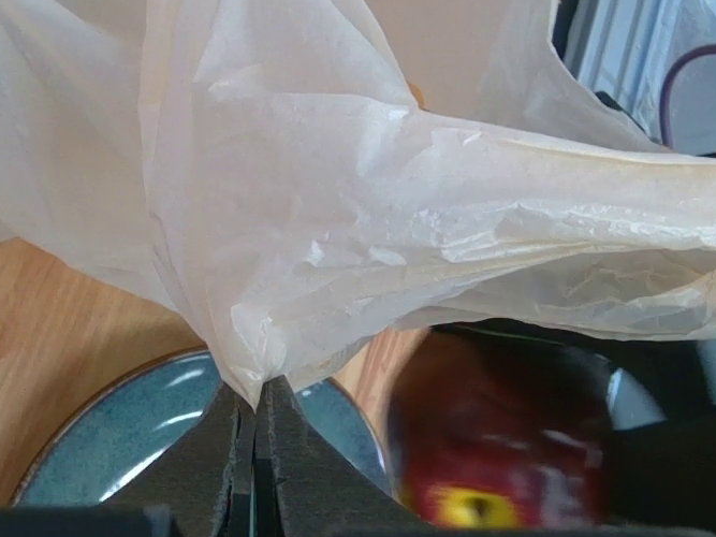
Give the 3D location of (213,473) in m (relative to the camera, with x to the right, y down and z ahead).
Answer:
(-0.019, 0.026, 0.086)

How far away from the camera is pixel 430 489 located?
0.206 meters

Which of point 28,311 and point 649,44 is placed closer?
point 28,311

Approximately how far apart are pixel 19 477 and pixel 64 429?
0.040 meters

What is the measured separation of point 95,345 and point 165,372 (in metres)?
0.036

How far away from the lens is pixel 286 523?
2.79 inches

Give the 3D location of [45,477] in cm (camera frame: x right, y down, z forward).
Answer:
(-12.4, 8.3, 26.0)

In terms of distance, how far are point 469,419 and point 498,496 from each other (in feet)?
0.074

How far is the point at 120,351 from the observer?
308 millimetres

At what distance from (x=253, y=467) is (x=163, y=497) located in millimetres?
17

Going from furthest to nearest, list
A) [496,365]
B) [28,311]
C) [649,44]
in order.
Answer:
[649,44], [28,311], [496,365]

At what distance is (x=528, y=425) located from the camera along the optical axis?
202mm

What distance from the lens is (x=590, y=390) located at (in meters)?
0.208

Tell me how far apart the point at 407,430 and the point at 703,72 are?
0.552 metres

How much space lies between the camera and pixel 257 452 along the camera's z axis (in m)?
0.097

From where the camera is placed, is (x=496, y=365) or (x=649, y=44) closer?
(x=496, y=365)

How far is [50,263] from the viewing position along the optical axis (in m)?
0.289

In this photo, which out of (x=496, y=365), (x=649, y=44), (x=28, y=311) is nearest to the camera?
(x=496, y=365)

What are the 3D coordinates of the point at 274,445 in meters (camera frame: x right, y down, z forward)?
(-0.012, 0.025, 0.098)

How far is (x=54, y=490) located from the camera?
0.266 meters

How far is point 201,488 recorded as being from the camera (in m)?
0.081

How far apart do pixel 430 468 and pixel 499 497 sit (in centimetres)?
2.0
